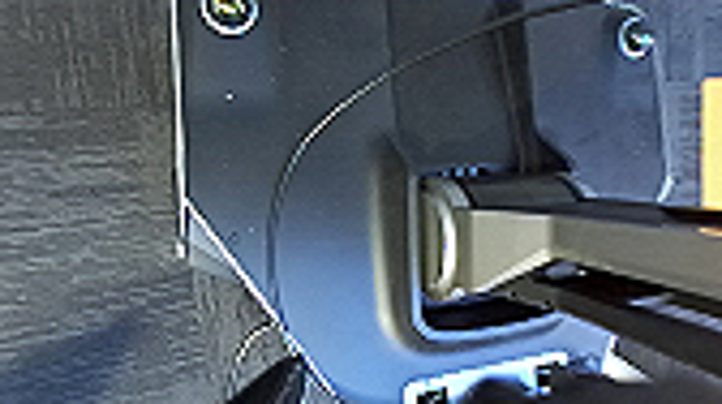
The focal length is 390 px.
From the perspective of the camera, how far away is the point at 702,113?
0.98 metres

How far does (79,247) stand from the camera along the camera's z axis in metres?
0.60

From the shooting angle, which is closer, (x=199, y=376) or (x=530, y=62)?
(x=530, y=62)

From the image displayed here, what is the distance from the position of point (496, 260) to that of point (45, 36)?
0.69 m

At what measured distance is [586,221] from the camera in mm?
241

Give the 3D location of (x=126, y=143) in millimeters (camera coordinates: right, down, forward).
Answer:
(-363, -109, 607)

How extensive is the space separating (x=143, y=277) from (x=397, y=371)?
453mm

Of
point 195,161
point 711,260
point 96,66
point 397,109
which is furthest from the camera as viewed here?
point 96,66

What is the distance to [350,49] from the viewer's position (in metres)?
0.42

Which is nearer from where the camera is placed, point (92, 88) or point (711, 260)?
point (711, 260)

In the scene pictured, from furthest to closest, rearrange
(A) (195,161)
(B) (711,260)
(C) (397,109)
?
(C) (397,109)
(A) (195,161)
(B) (711,260)

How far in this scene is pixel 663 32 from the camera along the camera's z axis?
3.024ft

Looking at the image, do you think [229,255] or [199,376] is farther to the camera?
[199,376]

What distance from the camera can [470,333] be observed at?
0.41 m

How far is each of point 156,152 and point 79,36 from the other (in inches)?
7.78

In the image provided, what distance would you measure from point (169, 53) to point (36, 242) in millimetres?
355

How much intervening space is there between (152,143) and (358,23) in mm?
394

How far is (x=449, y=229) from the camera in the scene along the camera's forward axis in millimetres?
352

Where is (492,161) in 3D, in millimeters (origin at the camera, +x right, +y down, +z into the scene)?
(176, -67, 497)

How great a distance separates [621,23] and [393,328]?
0.53 meters

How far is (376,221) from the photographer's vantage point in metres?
0.41

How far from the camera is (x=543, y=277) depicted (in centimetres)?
29.5

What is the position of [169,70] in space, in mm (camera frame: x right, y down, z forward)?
(-299, -228, 617)
